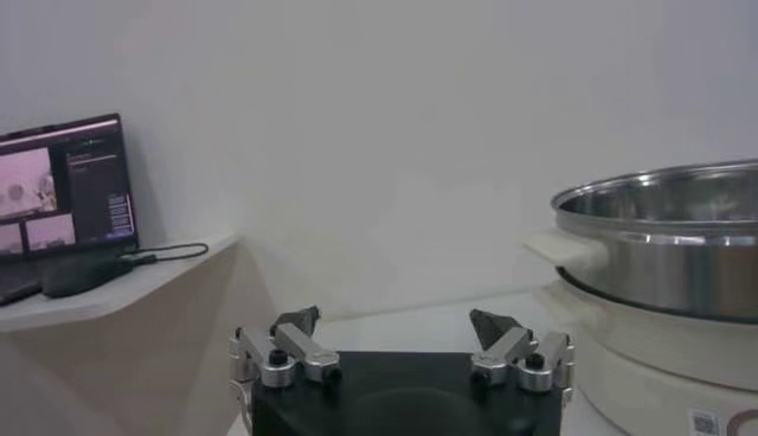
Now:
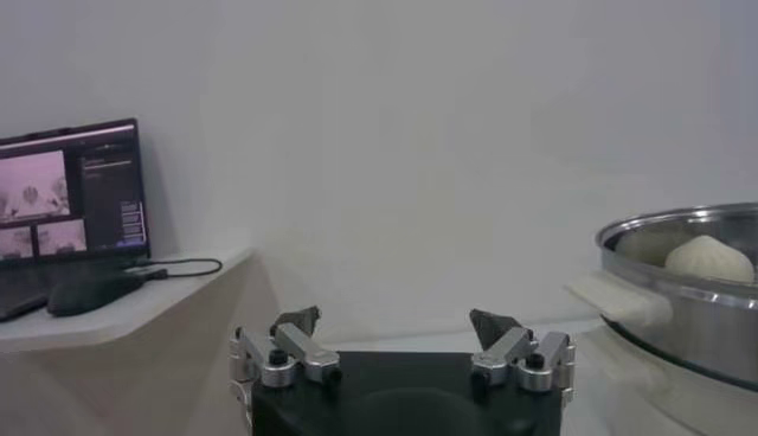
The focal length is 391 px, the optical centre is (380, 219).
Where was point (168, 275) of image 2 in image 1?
[157, 259]
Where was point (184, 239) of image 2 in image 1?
[171, 229]
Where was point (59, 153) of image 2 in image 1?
[44, 150]
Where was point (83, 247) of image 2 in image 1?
[72, 240]
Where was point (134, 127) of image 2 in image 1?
[117, 122]
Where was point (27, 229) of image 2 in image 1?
[16, 225]
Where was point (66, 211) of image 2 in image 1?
[54, 206]
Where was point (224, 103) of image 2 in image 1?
[204, 95]
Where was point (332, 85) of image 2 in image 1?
[308, 74]
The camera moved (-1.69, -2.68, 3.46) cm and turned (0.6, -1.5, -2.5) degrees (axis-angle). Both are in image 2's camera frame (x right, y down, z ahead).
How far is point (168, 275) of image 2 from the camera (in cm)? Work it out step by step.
Same point in image 1: (157, 259)
Lens distortion: small
With the camera's turn undone = (157, 259) rotated by (-0.6, 1.5, 2.5) degrees = (169, 253)
Parallax in y = 253 − 275 = -22 px
Pixels from centre = 253 − 219 = 34 px
Depth = (focal length × move down − pixels from centre × move ahead) ÷ parallax = (391 × (-2.68) − 34 × 3.46) ÷ (-22) = (-1047.88 − 117.64) ÷ (-22) = -1165.52 ÷ (-22) = 53.0 cm
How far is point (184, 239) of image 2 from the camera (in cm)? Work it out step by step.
Same point in image 1: (171, 229)
Lens distortion: small
With the camera's turn undone = (171, 229) rotated by (-0.6, 1.5, 2.5) degrees = (184, 224)
Parallax in y = 224 − 239 = -15 px
Pixels from centre = 224 − 219 = 5 px
Depth = (focal length × move down − pixels from centre × move ahead) ÷ parallax = (391 × (-2.68) − 5 × 3.46) ÷ (-15) = (-1047.88 − 17.3) ÷ (-15) = -1065.18 ÷ (-15) = 71.0 cm
